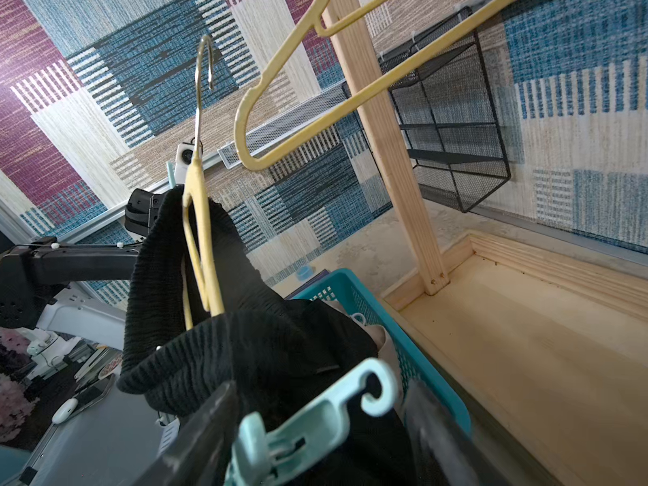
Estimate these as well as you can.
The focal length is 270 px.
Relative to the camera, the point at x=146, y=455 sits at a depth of 549 mm.
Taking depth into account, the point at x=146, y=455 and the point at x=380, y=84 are 741 mm apart.
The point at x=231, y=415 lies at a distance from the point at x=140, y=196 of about 502 mm.
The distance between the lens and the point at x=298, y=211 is 903 mm.
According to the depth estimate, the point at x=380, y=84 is 302 mm from the camera.
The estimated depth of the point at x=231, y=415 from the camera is 82 mm.
